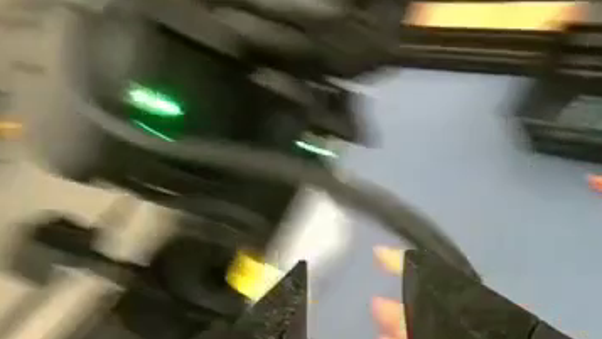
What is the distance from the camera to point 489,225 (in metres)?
0.471

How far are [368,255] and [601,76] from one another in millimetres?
314

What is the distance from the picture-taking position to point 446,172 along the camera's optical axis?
1.748 ft

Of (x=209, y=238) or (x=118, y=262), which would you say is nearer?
(x=209, y=238)

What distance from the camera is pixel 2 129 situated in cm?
295.3

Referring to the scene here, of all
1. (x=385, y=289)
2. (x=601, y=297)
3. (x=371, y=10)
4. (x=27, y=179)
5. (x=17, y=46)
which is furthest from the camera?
(x=17, y=46)

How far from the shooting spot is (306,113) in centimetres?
23.5

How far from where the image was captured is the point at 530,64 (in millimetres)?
614

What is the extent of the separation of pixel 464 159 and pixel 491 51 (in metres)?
0.182

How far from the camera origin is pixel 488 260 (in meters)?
0.443

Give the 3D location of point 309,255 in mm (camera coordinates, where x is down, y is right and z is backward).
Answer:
(73, 7, -465)

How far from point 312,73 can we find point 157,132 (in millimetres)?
69

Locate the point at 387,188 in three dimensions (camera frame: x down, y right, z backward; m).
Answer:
(0.019, 0.085, -0.542)

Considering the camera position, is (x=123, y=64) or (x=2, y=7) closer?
(x=123, y=64)

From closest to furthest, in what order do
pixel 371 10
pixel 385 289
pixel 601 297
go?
1. pixel 371 10
2. pixel 601 297
3. pixel 385 289

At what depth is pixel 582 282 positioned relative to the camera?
40.6 cm

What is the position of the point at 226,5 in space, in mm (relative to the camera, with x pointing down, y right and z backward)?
(-67, -31, -226)

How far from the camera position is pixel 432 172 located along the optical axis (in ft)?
1.765

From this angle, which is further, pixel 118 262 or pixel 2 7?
pixel 2 7

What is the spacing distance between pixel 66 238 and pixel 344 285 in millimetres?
261

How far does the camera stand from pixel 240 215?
23.9 cm

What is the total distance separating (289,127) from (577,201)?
1.107ft

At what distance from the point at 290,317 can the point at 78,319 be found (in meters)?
0.475
